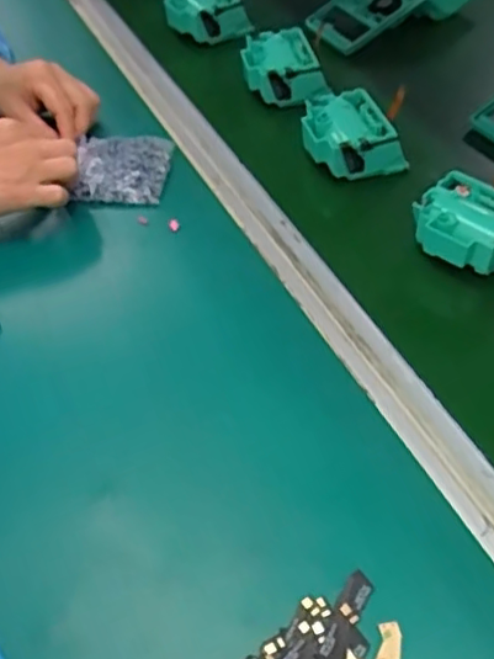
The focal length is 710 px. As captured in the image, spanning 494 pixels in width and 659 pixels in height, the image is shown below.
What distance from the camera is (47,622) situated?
0.369 meters

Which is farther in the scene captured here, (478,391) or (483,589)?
(478,391)

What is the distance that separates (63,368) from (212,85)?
0.436 meters

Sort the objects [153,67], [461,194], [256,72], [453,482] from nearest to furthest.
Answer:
[453,482], [461,194], [256,72], [153,67]

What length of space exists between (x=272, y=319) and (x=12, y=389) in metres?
0.195

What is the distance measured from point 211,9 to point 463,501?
62.9 centimetres

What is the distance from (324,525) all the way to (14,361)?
10.32 inches

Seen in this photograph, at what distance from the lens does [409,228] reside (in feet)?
1.886

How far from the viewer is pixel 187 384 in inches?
19.39

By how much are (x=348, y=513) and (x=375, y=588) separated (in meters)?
0.050

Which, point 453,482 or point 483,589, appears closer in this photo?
point 483,589

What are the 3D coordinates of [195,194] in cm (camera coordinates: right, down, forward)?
(-4.5, -11.6, 62.6)

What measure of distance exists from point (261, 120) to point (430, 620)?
53.6 cm

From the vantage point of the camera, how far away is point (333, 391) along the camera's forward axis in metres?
0.477

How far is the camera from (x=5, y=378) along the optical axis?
510 millimetres

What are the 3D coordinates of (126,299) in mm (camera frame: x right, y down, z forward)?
(-94, -22, 551)

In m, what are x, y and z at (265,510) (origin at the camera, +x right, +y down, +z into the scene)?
(0.011, 0.110, 0.422)

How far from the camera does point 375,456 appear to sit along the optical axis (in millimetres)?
437

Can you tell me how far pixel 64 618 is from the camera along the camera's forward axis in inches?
14.60

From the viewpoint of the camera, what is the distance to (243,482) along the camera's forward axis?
0.436 m

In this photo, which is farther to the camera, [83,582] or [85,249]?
[85,249]

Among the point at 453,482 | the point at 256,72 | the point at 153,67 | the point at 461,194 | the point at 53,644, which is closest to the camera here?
the point at 53,644

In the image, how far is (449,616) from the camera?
36.2 cm
